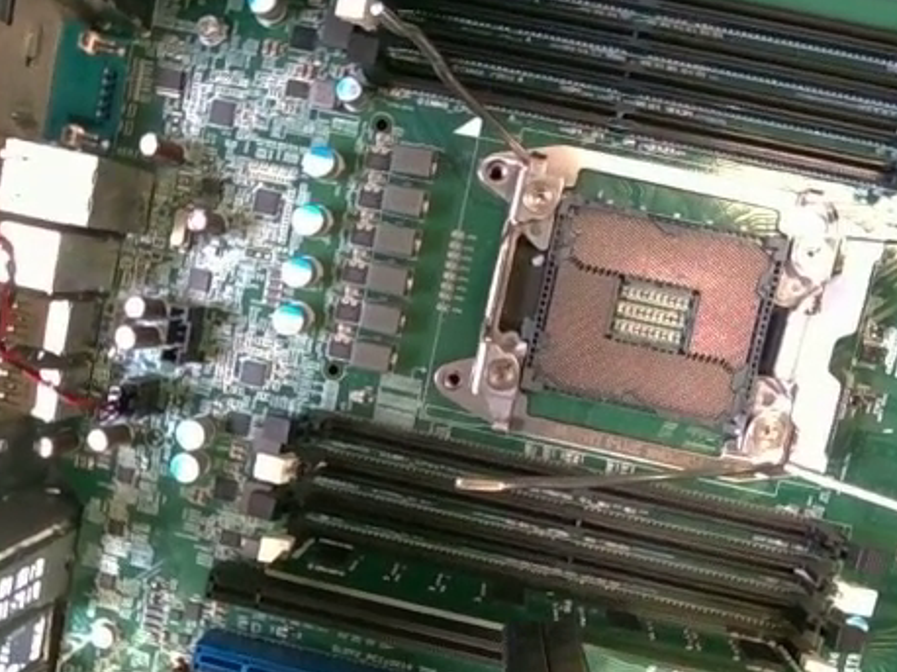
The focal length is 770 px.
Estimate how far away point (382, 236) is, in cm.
20.1
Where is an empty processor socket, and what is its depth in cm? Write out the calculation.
Pixel: (655, 308)
Opposite edges: (539, 290), (763, 337)
Size in pixels = √((763 - 539)² + (337 - 290)²) = 229 px
Actual size ≈ 5.9 cm
Depth = focal length · actual size / size in pixels = 770 · 5.9 / 229 = 19.8 cm
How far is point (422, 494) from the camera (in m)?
0.21
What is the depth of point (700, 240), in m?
0.20
